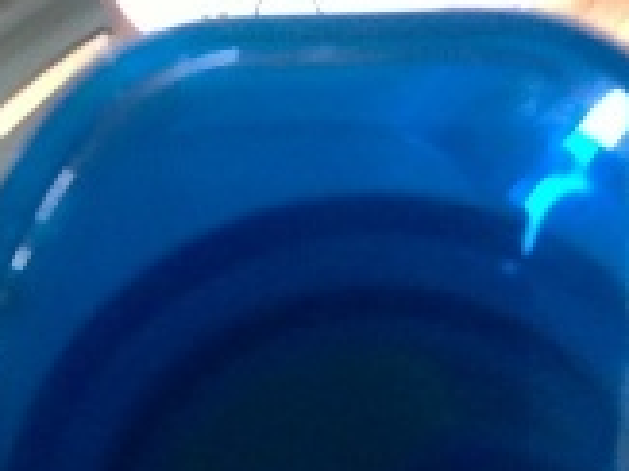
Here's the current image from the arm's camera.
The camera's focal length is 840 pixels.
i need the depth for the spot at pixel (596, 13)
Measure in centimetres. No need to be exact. About 26 cm.
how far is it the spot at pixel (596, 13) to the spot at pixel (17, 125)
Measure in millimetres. About 166 mm.
